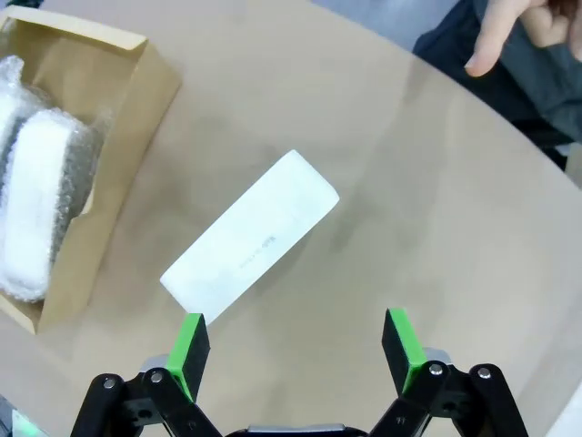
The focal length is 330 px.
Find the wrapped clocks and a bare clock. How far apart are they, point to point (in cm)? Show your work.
Wrapped clocks: at (35, 181), depth: about 19.7 cm
Bare clock: at (251, 238), depth: about 21.3 cm
Offset in the image plane: about 17.3 cm
Depth offset = 21.3 - 19.7 = 1.6 cm
Total distance = sqrt(offset in the image plane^2 + depth offset^2) = sqrt(17.3^2 + 1.6^2) = 17.4 cm
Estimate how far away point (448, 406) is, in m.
0.09
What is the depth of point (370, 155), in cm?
28.2
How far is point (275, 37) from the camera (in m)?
0.27
